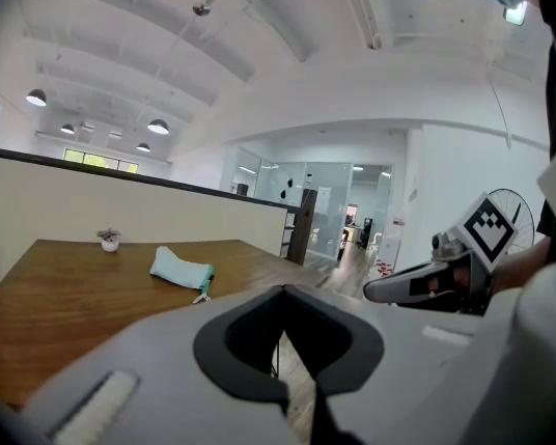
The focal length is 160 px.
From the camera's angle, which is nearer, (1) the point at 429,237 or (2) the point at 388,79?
(1) the point at 429,237

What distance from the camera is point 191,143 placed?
3979 mm

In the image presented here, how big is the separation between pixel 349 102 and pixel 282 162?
293.2cm

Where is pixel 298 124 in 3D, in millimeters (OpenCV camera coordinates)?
(290, -1429, 2028)

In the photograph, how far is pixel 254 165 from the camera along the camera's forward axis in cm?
435.1

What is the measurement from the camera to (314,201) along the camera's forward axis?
198.6cm

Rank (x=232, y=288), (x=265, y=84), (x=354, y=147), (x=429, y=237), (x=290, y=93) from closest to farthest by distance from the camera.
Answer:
(x=232, y=288)
(x=429, y=237)
(x=290, y=93)
(x=265, y=84)
(x=354, y=147)

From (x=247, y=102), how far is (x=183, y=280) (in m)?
3.56

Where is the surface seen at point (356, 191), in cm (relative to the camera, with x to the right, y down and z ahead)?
(215.2, -83.9, 394.9)

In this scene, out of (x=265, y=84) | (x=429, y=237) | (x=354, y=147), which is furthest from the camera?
(x=354, y=147)

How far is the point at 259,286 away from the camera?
0.48 m

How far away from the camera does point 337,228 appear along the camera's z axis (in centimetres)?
367.7

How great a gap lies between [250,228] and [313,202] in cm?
113.6

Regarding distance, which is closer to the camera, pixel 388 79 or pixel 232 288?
pixel 232 288

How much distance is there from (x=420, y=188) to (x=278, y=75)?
308.8cm

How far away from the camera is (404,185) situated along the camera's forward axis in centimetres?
256.5

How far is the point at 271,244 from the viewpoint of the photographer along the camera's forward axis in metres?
1.31

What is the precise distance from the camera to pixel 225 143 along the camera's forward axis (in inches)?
126.39

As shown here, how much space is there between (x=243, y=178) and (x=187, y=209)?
3669 mm

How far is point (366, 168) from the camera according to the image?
11.104 ft

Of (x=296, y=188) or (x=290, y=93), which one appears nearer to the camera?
(x=290, y=93)

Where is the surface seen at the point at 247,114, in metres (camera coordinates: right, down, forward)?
(-0.630, -2.139, 2.681)

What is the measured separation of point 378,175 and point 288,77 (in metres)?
3.10
